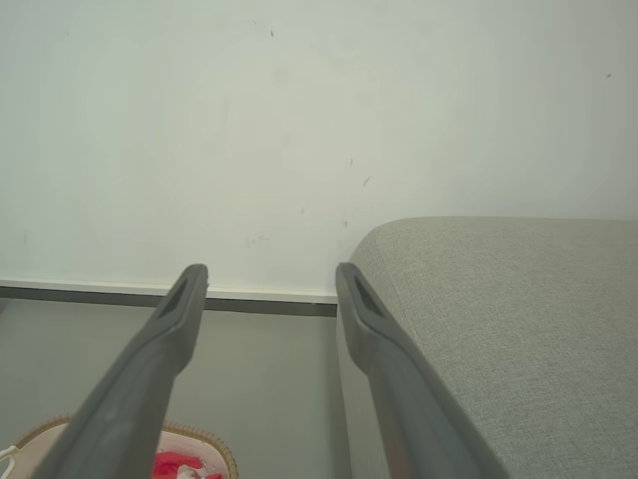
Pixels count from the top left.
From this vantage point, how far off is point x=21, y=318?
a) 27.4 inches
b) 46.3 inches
a)

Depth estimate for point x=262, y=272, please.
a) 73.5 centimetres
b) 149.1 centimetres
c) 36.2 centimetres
a)

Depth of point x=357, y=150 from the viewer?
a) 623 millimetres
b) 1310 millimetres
a)

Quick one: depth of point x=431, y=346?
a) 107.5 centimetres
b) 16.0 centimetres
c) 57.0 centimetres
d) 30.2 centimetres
d)

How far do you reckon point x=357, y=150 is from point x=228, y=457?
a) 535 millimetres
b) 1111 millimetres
a)

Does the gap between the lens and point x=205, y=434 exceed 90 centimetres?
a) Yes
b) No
b)

